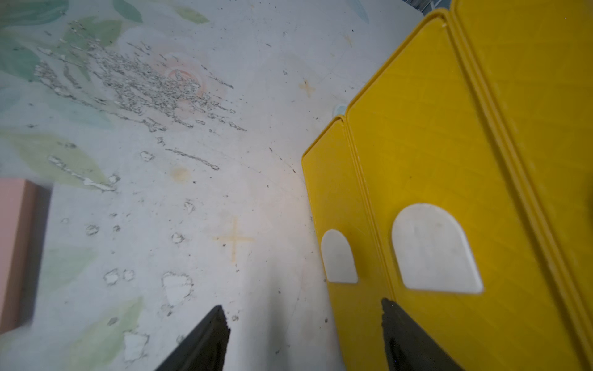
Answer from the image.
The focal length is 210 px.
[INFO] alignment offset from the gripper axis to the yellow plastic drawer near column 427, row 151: Right 6.1cm; up 5.9cm
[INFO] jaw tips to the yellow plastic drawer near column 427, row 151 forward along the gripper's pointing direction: 3.6cm
